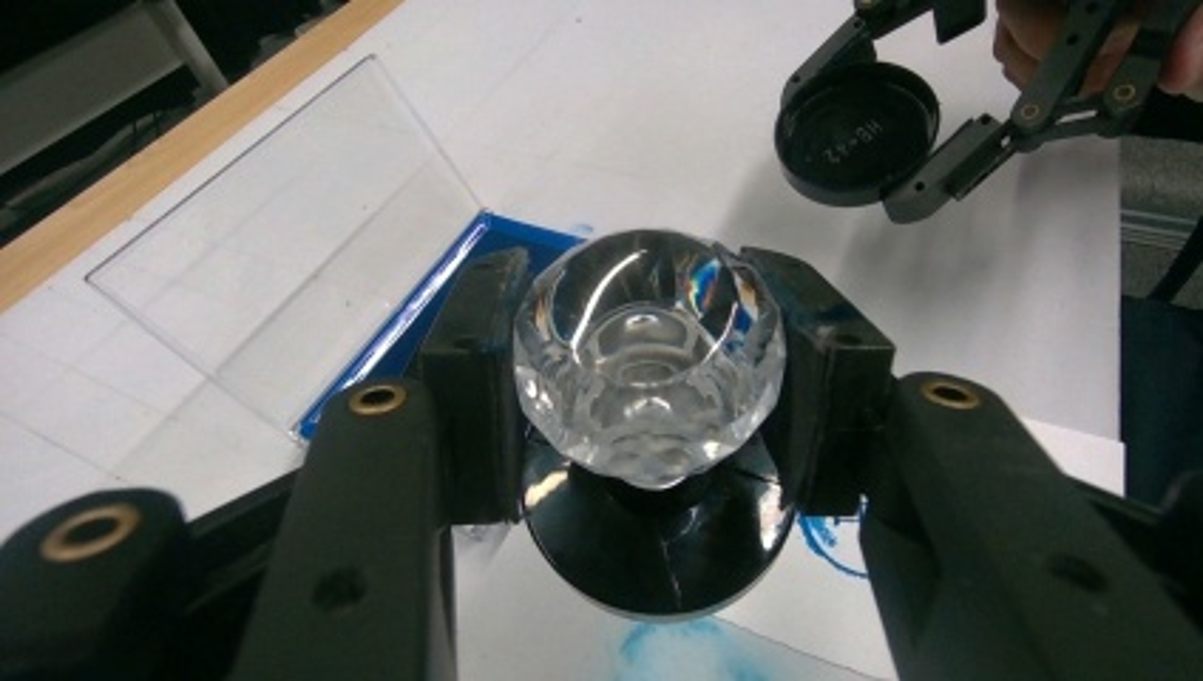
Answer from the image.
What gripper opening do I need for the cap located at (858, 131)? Around 5.6 cm, I'd say.
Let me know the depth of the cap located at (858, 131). Estimated at 21.4 cm.
